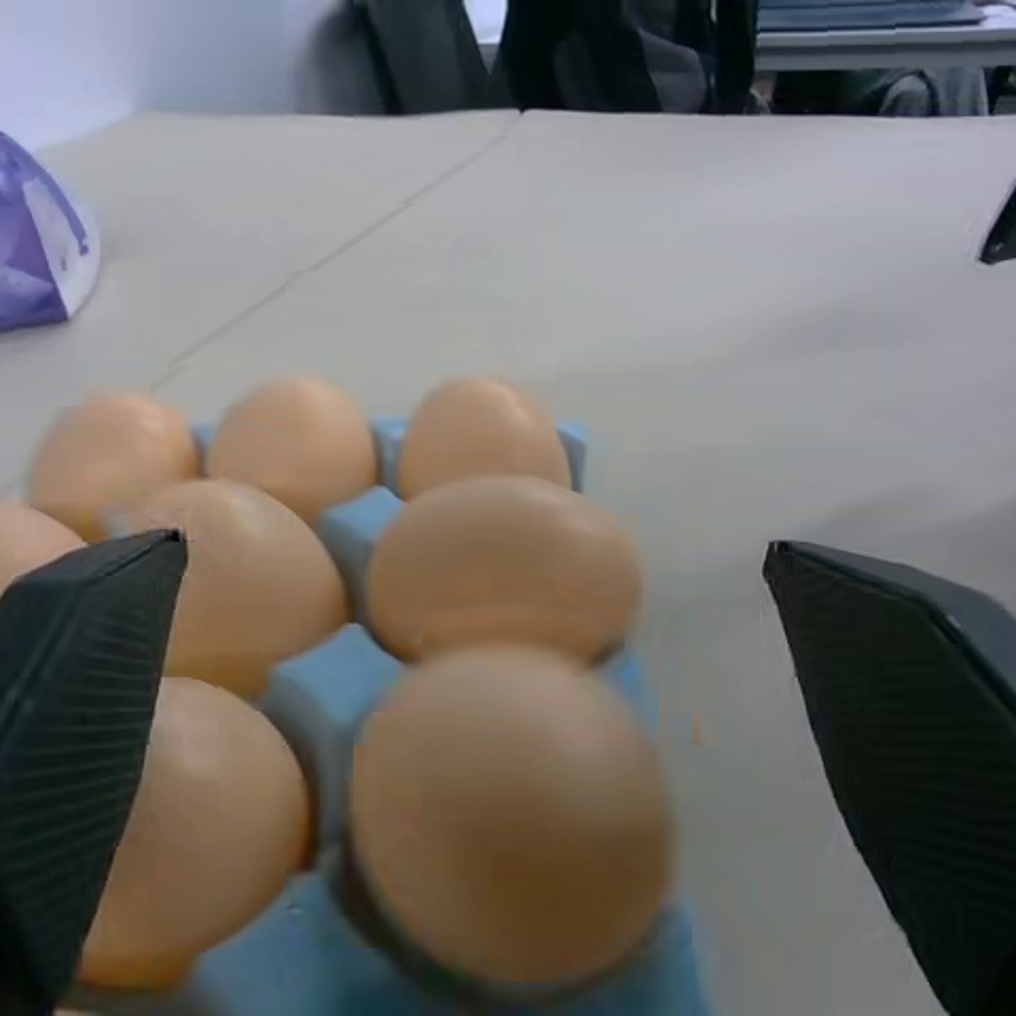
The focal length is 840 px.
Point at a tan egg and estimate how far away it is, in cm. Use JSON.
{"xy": [513, 837], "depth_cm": 10.0}
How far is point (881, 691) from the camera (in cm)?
7.7
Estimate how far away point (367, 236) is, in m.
0.470
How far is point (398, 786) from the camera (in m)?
0.110
